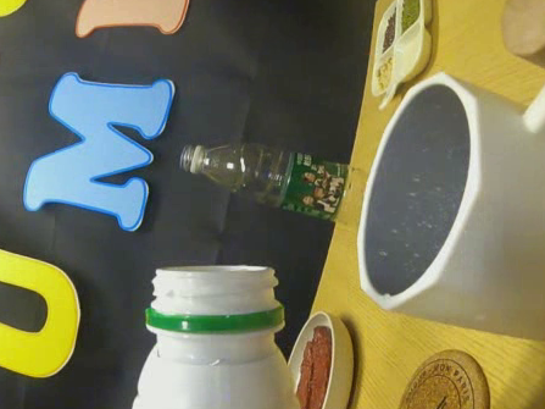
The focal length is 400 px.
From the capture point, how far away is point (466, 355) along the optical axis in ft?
0.564

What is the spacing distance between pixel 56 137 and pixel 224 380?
0.894 m

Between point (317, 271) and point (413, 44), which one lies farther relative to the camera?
point (317, 271)

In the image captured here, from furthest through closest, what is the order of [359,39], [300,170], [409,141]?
[359,39], [300,170], [409,141]

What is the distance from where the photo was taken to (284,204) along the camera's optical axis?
0.364m

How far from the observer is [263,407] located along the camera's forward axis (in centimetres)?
8.6

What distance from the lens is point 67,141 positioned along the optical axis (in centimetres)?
80.7

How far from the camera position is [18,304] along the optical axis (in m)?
0.732

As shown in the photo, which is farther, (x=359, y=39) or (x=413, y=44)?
(x=359, y=39)

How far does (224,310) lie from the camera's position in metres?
0.091

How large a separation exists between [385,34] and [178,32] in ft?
1.694

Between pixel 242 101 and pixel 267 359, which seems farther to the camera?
pixel 242 101

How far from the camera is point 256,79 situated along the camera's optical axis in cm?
82.4

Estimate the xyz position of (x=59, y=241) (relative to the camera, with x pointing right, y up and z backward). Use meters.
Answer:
(-0.452, -0.075, -0.766)

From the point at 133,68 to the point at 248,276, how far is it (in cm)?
88.2

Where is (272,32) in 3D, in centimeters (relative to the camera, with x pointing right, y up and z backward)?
(1.2, 45.4, -84.0)

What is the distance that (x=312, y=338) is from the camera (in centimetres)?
40.9

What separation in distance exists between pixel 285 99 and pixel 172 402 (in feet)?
2.617

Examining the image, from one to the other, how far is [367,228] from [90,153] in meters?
0.798

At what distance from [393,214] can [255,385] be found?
0.080 m

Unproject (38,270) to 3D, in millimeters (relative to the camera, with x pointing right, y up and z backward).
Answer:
(-505, -147, -751)

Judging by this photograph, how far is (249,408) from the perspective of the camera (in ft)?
0.277

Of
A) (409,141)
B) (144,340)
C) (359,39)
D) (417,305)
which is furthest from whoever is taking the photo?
(359,39)
